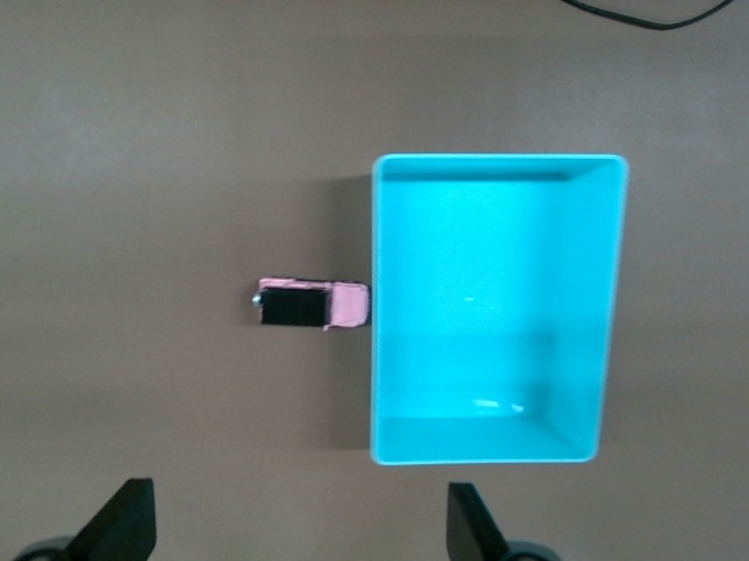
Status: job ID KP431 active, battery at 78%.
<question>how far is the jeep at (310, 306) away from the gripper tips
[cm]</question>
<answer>41.2</answer>
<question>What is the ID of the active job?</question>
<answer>The active job ID is KP431.</answer>
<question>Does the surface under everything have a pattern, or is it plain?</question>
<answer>Plain, with no pattern</answer>
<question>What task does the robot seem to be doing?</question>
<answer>Possibly putting a toy in a bin</answer>
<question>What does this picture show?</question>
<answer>A pink and black toy vehicle sits beside an empty bright blue bin on a plain greyish-brown surface, with two dark gripper fingers at the bottom edge.</answer>
